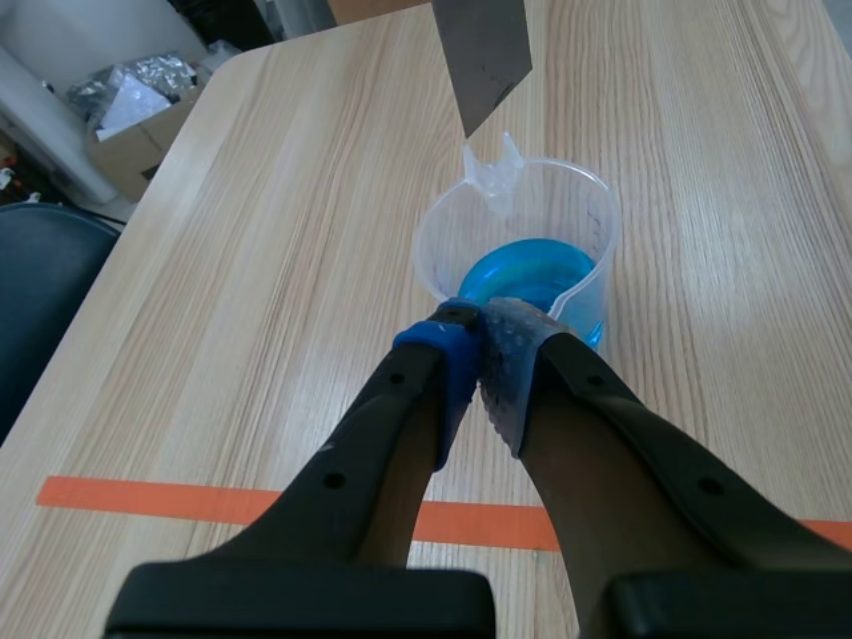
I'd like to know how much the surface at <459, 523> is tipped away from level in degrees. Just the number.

0

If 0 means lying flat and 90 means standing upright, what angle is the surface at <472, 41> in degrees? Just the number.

88

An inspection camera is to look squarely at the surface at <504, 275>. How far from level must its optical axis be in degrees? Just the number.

66

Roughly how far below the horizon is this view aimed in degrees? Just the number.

51

